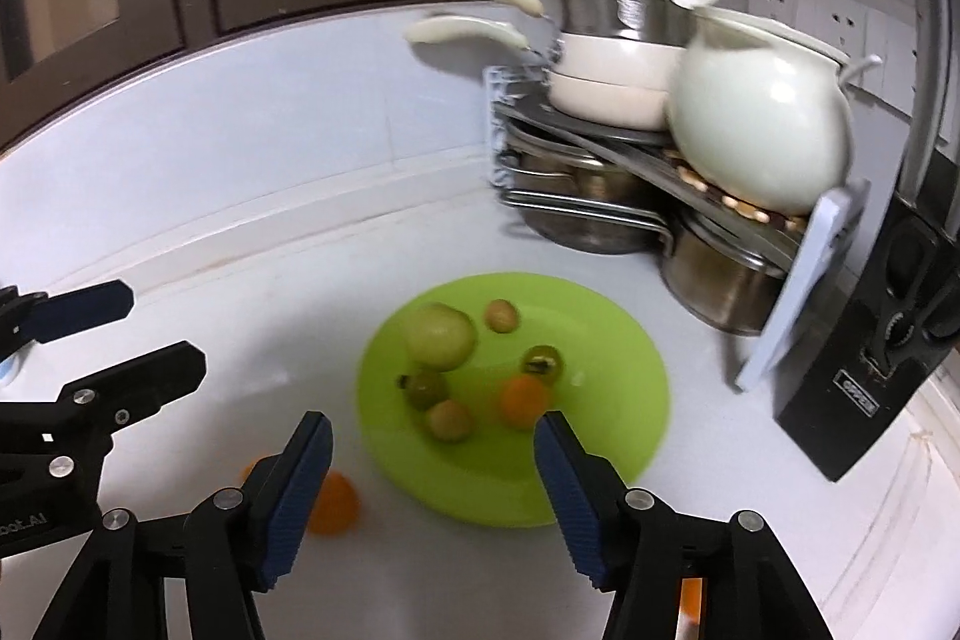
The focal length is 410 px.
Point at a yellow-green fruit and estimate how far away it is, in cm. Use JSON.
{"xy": [440, 334], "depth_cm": 27.5}
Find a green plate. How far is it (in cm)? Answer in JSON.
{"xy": [610, 391], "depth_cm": 26.5}
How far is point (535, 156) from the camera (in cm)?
36.4
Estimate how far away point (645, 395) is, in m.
0.249
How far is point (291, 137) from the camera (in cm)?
41.3
